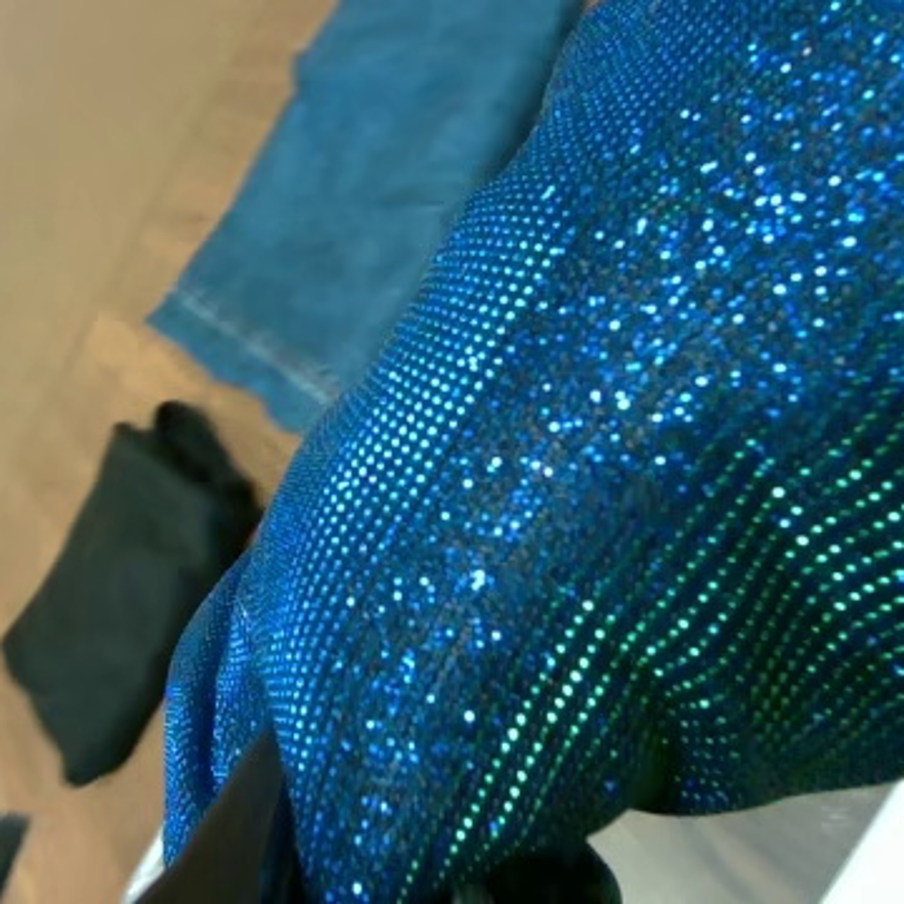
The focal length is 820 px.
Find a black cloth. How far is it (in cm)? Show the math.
Location: (164, 526)
Endpoints: (49, 734), (210, 430)
Apparent span = √((210 - 49)² + (734 - 430)²) = 344 px
Real span ≈ 23.6 cm
Depth = focal length × real span / apparent span = 820 × 23.6 / 344 = 56.3 cm
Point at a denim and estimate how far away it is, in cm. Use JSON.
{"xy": [420, 71], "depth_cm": 47.7}
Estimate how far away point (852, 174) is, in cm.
7.2
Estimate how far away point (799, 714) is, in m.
0.08
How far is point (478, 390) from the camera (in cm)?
7.8
